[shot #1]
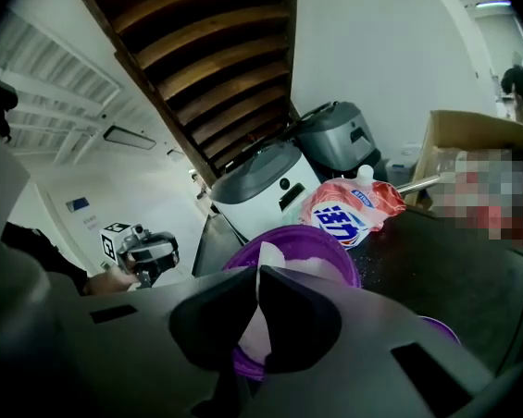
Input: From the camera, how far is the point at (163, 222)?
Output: Roughly 2.269 m.
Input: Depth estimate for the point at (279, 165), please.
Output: Roughly 0.589 m.
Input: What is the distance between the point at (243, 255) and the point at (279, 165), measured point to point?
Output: That's roughly 0.475 m.
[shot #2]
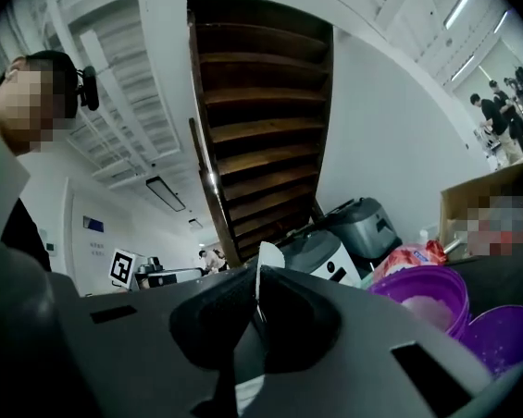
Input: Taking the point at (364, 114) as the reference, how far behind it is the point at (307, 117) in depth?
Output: About 0.315 m.
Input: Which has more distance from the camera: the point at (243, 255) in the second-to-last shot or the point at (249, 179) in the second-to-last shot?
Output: The point at (249, 179) in the second-to-last shot is more distant.
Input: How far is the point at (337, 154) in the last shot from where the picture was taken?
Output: It's about 1.362 m away.
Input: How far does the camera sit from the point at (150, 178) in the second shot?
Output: Approximately 1.478 m.
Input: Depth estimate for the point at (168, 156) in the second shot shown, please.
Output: Depth: 1.337 m.
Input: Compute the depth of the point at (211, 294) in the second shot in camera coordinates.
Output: Approximately 0.066 m.
